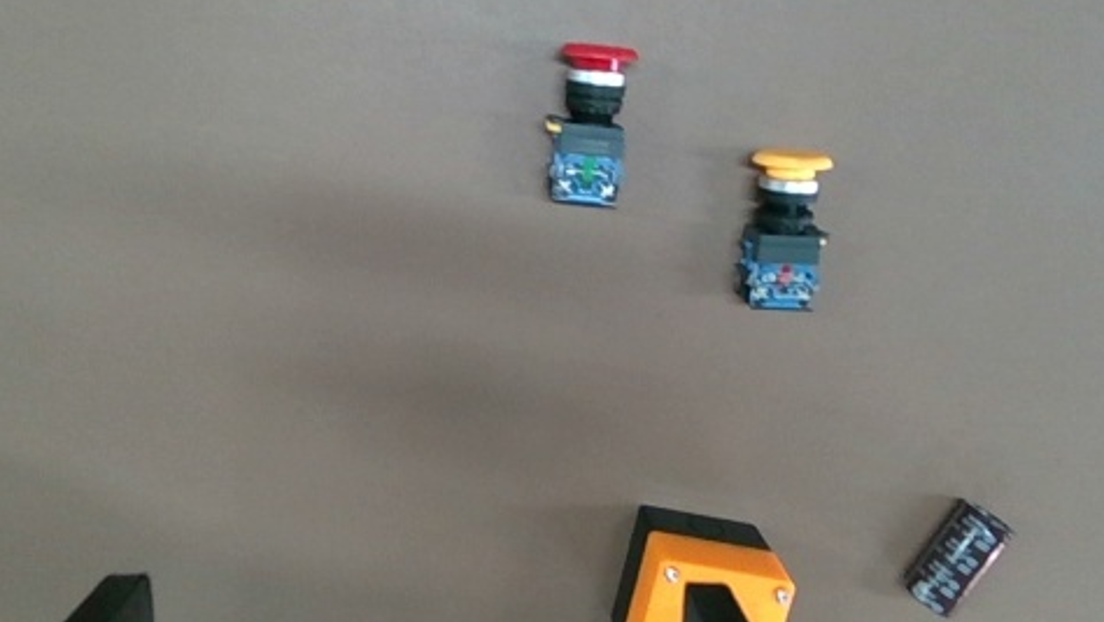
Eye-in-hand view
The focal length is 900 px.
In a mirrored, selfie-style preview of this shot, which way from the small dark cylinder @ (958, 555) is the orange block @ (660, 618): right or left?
right
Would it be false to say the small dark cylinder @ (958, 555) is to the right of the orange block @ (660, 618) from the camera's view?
no
